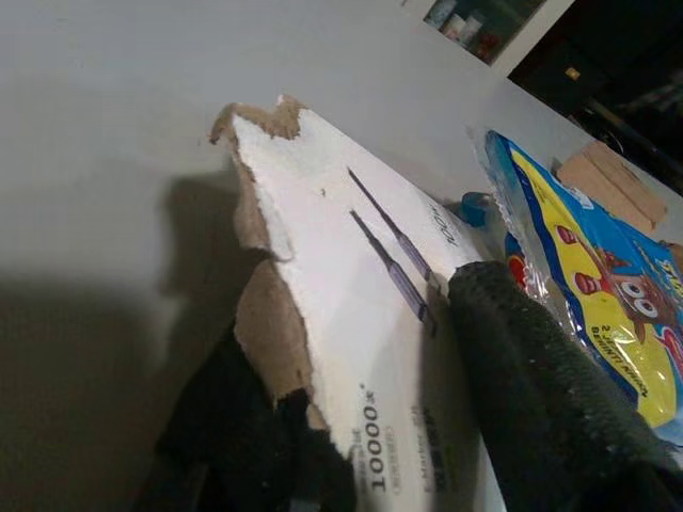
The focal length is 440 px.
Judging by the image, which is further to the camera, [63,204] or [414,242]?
[414,242]

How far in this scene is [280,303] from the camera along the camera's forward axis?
61 millimetres

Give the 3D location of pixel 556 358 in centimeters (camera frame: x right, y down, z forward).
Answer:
(3.3, 1.6, 6.5)

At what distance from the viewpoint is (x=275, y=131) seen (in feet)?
0.306

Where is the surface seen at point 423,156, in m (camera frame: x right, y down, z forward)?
(0.040, -0.047, 0.210)

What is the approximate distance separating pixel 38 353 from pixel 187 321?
24 mm

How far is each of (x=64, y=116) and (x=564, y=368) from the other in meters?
0.115

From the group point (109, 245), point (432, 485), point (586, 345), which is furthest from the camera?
point (586, 345)

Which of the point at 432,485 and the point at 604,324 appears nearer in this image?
the point at 432,485

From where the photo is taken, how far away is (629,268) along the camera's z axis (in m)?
0.155

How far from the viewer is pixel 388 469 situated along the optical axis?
0.062m

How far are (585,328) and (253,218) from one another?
3.63 inches

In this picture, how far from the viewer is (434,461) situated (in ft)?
0.218

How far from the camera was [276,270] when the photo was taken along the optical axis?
0.063 meters

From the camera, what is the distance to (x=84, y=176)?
9.4 centimetres

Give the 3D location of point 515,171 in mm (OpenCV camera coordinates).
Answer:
(61, -28, 150)

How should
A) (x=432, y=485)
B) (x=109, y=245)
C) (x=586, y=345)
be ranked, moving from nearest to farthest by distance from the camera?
1. (x=432, y=485)
2. (x=109, y=245)
3. (x=586, y=345)

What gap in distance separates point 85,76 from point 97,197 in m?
0.043

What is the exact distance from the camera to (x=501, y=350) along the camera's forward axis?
71 millimetres

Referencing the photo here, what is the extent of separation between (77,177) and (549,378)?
99mm

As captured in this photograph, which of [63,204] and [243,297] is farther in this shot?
[63,204]

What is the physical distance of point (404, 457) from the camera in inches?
2.47

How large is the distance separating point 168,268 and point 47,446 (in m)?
0.038
